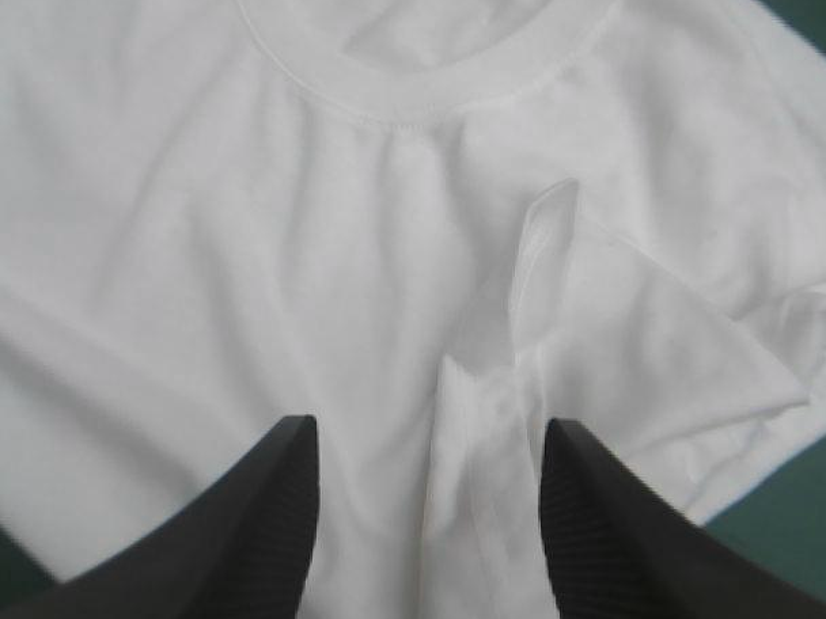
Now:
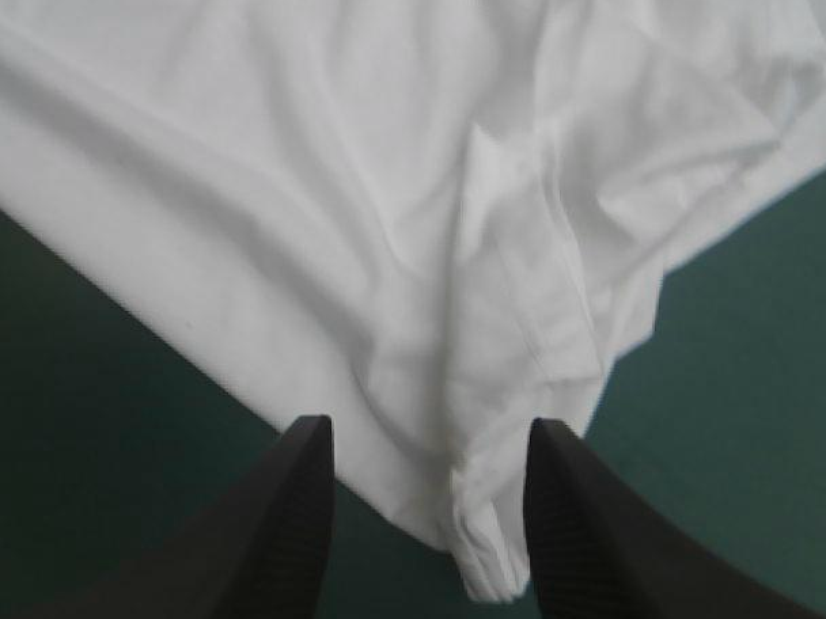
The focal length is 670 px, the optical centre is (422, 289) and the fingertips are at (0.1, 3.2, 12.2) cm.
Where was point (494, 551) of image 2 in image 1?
out of view
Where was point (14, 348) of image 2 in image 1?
out of view
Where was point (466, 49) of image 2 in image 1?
[436, 266]
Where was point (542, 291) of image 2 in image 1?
[527, 592]
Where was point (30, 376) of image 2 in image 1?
out of view
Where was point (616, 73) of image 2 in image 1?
[606, 301]
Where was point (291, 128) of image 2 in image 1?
[237, 352]
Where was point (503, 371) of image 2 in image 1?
out of view
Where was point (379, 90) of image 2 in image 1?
[339, 309]
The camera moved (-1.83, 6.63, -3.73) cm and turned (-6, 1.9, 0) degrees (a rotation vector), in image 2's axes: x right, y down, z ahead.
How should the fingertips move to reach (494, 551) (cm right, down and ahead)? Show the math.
Match in image 1: out of view, so can't triangulate
Depth ≈ 25.8 cm
Right of the camera = (x − centre x) × depth / focal length = (494 − 422) × 25.8 / 670 = 2.8 cm
Down from the camera = (y − centre y) × depth / focal length = (551 − 289) × 25.8 / 670 = 10.1 cm
From the fingertips = (right, down, depth) − fingertips = (2.8, 10.1, 25.8) − (0.1, 3.2, 12.2) = (2.7, 6.9, 13.6) cm
Between the fingers? no
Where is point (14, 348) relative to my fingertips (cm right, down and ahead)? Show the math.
Match in image 1: out of view, so can't triangulate
Depth ≈ 27.4 cm
Right of the camera ≈ -16.5 cm
Down from the camera ≈ 2.4 cm
From the fingertips = (right, down, depth) − fingertips = (-16.5, 2.4, 27.4) − (0.1, 3.2, 12.2) = (-16.6, -0.8, 15.2) cm
Between the fingers? no
